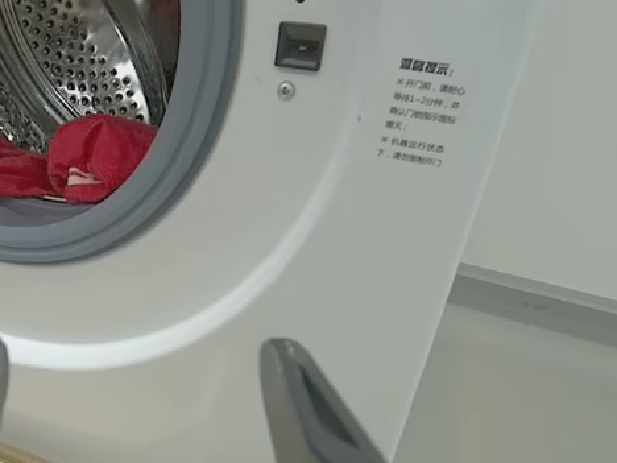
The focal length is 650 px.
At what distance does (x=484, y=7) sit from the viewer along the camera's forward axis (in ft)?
0.989

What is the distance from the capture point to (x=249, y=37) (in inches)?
13.25

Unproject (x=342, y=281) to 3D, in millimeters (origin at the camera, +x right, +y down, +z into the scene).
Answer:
(16, 26, 360)

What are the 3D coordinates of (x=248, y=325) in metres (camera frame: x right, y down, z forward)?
(-0.033, 0.052, 0.380)

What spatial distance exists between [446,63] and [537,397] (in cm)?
67.9

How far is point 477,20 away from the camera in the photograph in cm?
30.4

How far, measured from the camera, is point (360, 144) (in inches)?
12.96

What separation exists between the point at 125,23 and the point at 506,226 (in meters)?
0.539

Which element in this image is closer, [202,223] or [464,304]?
[202,223]

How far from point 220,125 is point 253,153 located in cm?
2.2

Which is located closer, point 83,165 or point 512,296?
point 83,165

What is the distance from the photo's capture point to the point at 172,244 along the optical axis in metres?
0.388

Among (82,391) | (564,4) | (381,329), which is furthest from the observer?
(564,4)

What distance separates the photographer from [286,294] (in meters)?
0.368

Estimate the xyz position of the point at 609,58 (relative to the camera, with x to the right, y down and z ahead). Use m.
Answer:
(0.305, -0.177, 0.844)

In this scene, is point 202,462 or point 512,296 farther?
point 512,296

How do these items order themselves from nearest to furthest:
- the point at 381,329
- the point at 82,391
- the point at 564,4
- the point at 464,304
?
the point at 381,329, the point at 82,391, the point at 564,4, the point at 464,304

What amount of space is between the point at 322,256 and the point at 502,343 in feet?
2.279

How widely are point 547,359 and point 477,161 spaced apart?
28.18 inches

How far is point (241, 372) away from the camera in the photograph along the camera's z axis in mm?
396

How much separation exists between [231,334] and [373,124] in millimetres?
139

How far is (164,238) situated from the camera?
15.28 inches

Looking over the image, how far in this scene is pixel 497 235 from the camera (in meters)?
0.952
